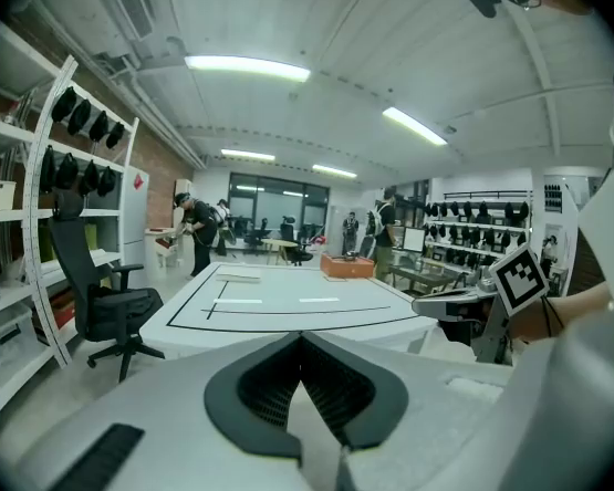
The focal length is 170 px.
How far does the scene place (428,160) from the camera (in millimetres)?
3157

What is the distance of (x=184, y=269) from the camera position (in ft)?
9.068

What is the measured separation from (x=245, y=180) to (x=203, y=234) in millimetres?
2841

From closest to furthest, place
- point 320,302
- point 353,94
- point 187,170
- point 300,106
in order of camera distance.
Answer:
point 320,302
point 353,94
point 300,106
point 187,170

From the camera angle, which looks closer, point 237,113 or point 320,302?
point 320,302

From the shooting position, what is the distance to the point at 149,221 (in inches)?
95.61

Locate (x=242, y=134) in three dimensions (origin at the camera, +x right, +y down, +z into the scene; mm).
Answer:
(-1375, -2424, 3090)

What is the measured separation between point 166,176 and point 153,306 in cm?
346.5

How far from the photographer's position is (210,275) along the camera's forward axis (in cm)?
58.9

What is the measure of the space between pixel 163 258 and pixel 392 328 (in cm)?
312.7

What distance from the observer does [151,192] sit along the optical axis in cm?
235.9

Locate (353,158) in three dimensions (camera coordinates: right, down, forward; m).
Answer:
(1.213, -2.254, 3.980)

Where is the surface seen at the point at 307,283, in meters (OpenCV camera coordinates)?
(0.000, 0.153, 0.655)

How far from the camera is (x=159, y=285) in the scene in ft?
6.287

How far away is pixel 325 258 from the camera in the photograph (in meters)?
0.846

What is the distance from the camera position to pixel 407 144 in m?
2.762

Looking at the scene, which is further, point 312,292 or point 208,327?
point 312,292

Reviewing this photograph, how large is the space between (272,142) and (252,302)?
382.4cm

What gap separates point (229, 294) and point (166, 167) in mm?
4087

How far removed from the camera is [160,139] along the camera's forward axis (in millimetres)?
2306

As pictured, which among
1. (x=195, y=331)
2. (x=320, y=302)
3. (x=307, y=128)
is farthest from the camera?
(x=307, y=128)

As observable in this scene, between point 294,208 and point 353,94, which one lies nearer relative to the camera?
point 353,94

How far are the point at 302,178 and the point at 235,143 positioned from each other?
2157 millimetres
